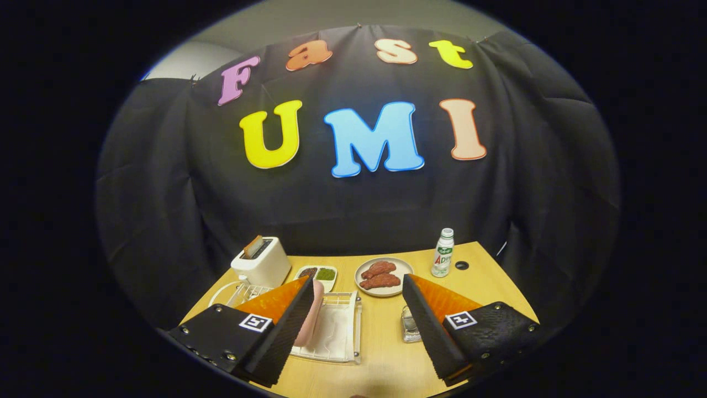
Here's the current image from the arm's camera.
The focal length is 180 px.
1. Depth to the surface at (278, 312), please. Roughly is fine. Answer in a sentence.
The distance between the lens and the surface at (278, 312) is 8 centimetres.
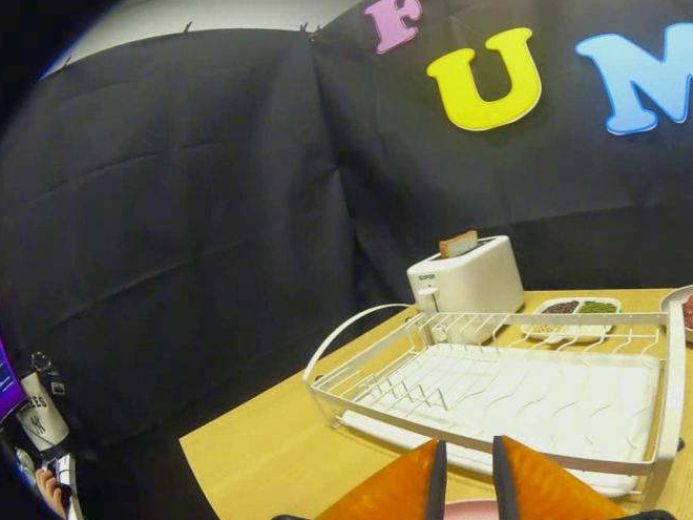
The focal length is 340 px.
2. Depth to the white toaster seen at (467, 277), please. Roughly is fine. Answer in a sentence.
The distance between the lens and the white toaster seen at (467, 277) is 50 centimetres.
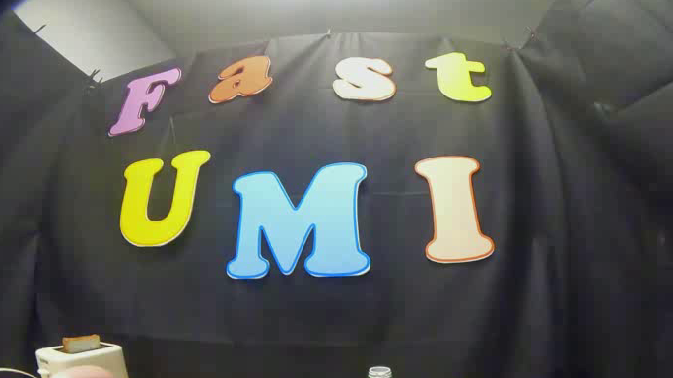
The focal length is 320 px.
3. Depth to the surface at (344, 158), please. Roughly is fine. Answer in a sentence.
The distance between the lens and the surface at (344, 158) is 81 centimetres.
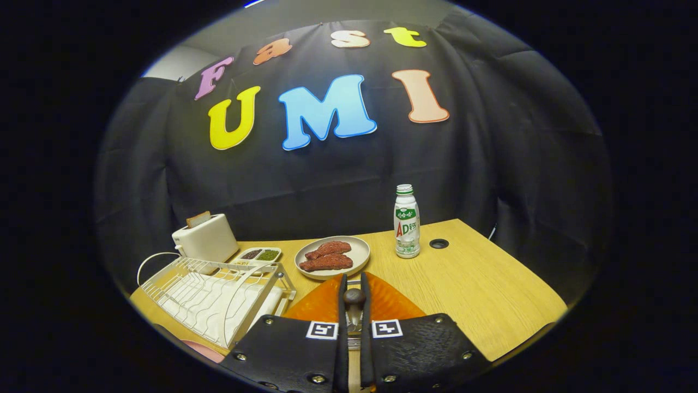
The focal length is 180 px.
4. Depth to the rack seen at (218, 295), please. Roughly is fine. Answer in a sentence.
The distance between the lens and the rack seen at (218, 295) is 27 centimetres.
